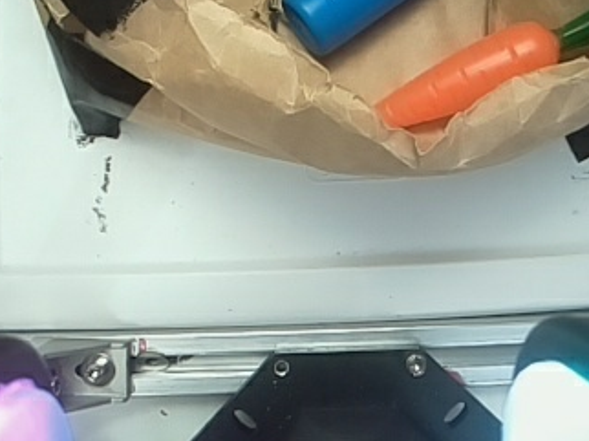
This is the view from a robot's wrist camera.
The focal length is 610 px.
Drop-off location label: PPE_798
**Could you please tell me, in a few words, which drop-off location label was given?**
It is PPE_798.

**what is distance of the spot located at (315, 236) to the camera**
roughly 11.4 inches

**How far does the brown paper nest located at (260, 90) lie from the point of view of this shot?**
roughly 6.6 inches

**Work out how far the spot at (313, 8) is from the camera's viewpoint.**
roughly 9.9 inches

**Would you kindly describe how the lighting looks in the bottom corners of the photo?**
The bottom corners have very bright, washed-out glowing areas, with a purple tint on the left.

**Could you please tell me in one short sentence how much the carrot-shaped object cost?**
I'm sorry, but the photo can't tell me its price.

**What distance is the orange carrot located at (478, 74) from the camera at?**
roughly 10.2 inches

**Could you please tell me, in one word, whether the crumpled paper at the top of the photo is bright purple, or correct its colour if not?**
Brown

